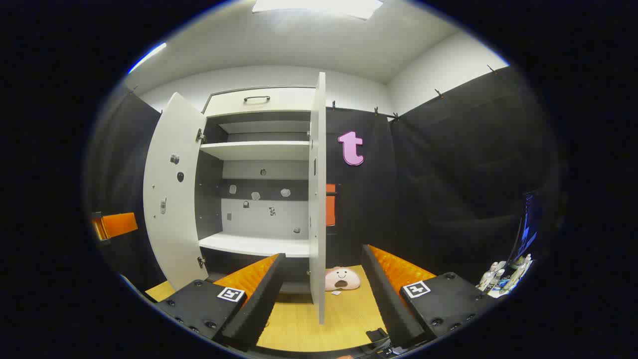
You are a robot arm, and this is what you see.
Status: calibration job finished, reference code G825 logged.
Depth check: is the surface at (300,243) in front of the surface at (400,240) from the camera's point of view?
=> Yes
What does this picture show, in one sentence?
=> It shows an open white cabinet in front of black curtains, seen through a wide fisheye lens with black and orange gripper fingers in the foreground.
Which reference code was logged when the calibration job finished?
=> The logged reference code was G825.
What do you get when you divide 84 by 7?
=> Twelve
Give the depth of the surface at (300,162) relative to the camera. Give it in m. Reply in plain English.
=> The distance between the camera and the surface at (300,162) comes out to 0.883 meters.
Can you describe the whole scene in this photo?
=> A fisheye view shows a white cabinet with its two doors open, revealing mostly empty shelves, with small objects attached to the inside of a door and the back panel. Black curtains hang around the area, with a pink letter on one of them and a pink plush toy with a smiling face on the yellowish wooden surface below. Black and orange gripper fingers reach in from the bottom.
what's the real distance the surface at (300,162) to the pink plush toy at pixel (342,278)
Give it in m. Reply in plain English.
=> Straight-line distance, the surface at (300,162) to the pink plush toy at pixel (342,278): 0.784 meters.
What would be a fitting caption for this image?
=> A gripper faces an open white cabinet in a black-curtained space.
